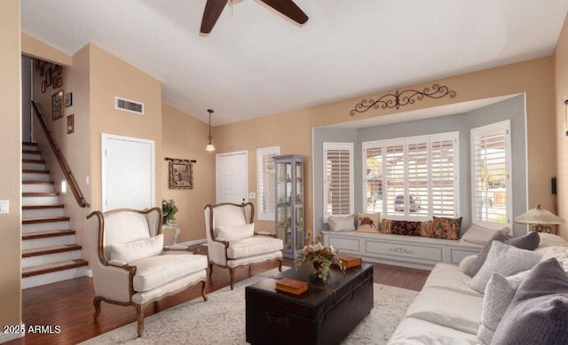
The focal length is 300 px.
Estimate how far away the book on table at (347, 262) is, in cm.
311.3
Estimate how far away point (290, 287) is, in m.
2.410
